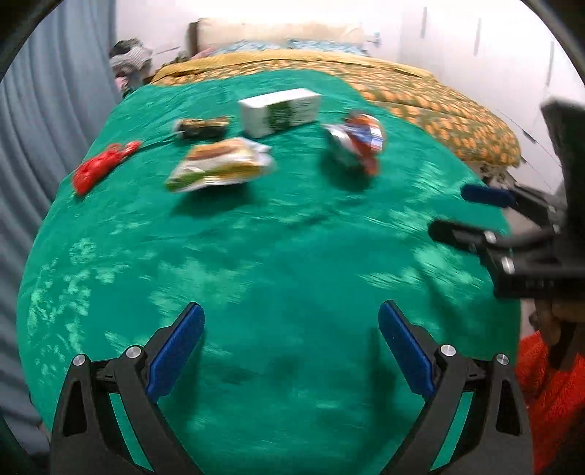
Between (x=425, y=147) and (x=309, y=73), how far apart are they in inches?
19.67

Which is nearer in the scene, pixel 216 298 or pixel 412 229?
pixel 216 298

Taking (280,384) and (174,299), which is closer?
(280,384)

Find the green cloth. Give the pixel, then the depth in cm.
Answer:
(274, 238), 16.4 cm

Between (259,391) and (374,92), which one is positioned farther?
(374,92)

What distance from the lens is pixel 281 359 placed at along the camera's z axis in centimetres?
11.3

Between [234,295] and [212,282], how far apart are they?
18 mm

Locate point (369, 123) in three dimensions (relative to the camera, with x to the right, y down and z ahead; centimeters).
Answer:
(8.2, -13.0, 20.4)

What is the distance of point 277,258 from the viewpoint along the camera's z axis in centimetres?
15.3

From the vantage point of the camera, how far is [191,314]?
101mm

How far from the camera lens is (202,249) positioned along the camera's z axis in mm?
157

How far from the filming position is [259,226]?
171 mm

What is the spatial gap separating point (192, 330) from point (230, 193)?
0.133m

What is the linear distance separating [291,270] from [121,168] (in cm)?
29.0

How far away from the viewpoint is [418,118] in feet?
1.666

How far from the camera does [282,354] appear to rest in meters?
0.114

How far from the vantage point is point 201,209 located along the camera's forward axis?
184 mm

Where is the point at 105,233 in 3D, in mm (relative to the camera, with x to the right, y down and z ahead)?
(-188, -12, 167)
